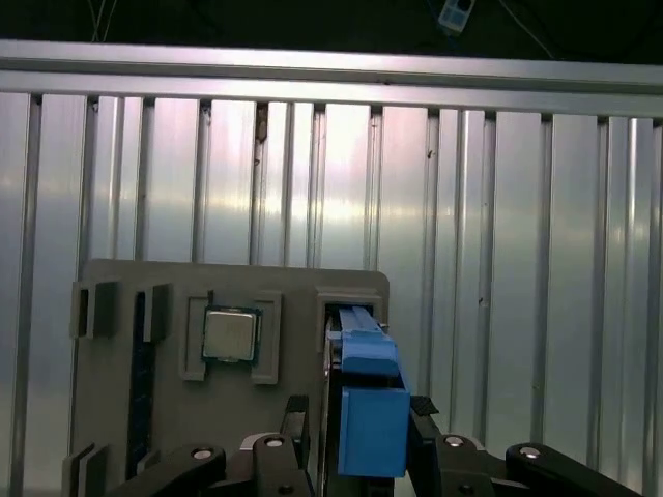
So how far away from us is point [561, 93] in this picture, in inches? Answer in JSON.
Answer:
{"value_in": 11.3}
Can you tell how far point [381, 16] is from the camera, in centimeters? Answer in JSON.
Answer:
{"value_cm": 112.8}
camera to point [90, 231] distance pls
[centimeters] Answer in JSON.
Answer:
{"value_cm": 28.6}
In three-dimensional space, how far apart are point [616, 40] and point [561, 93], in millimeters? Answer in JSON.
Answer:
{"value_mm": 1180}
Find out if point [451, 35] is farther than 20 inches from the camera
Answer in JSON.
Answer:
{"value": true}
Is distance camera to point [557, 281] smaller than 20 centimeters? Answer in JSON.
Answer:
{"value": false}
